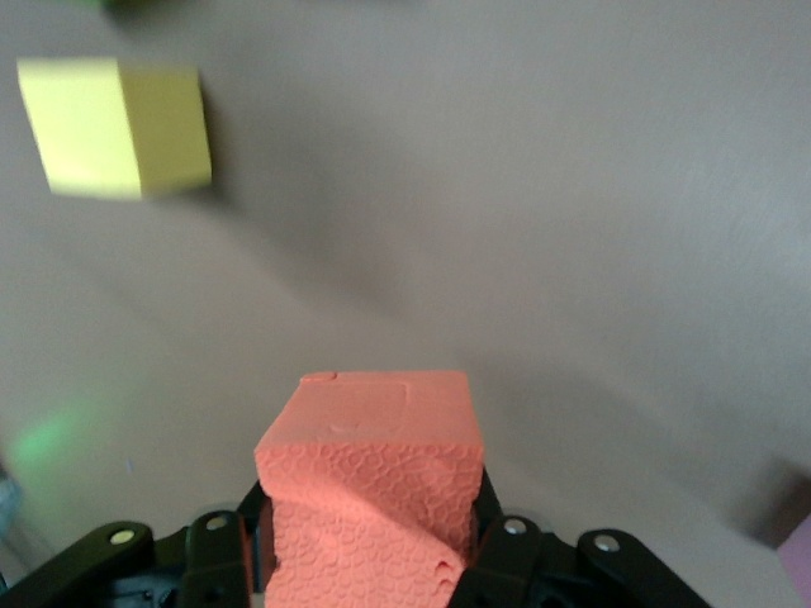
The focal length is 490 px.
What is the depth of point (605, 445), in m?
0.317
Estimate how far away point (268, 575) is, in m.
0.127
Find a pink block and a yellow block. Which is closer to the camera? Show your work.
Pink block: pixel (370, 461), depth ≈ 12.4 cm
Yellow block: pixel (119, 129), depth ≈ 24.4 cm
Depths: 12.4 < 24.4
Answer: pink block
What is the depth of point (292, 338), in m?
0.343
